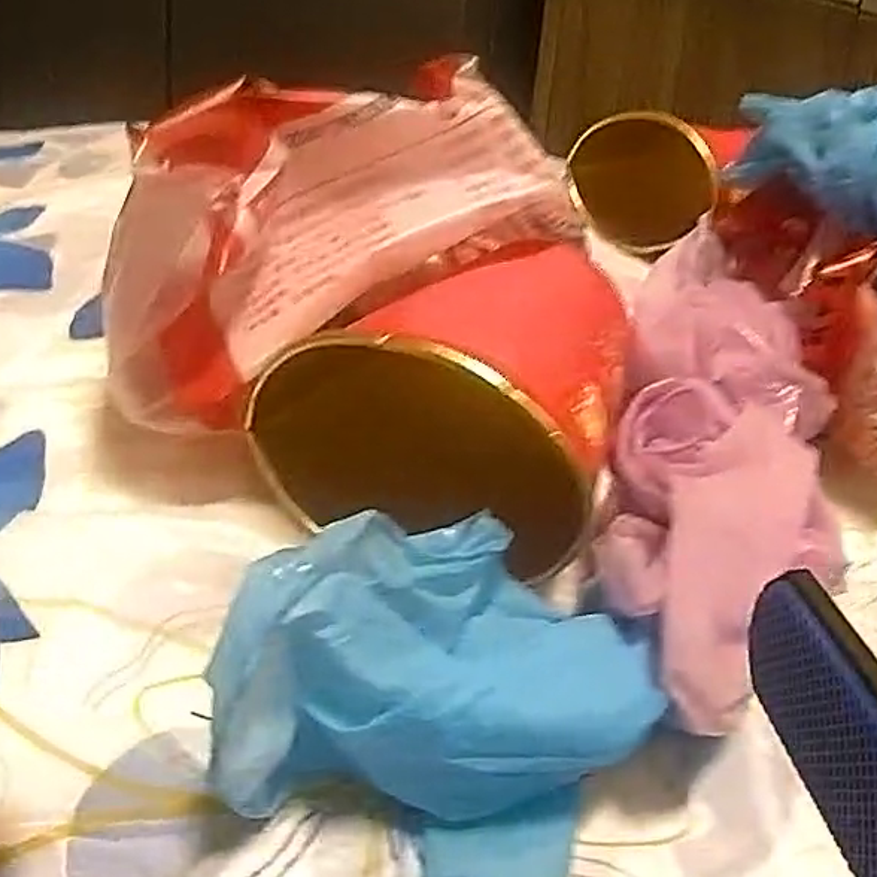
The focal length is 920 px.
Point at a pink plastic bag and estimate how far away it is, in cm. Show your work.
Position in the image: (273, 214)
Opposite edges: (104, 321), (507, 103)
Size in pixels = √((507 − 104)² + (321 − 103)²) = 458 px
True size ≈ 11.3 cm
Distance = focal length × true size / size in pixels = 920 × 11.3 / 458 = 22.7 cm
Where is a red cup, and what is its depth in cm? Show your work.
Position in the image: (472, 394)
Opposite edges: (291, 348), (612, 427)
Size in pixels = √((612 − 291)² + (427 − 348)²) = 331 px
True size ≈ 7.0 cm
Distance = focal length × true size / size in pixels = 920 × 7.0 / 331 = 19.5 cm
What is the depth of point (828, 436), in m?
0.23
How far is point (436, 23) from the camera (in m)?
0.83
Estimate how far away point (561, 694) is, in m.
0.14
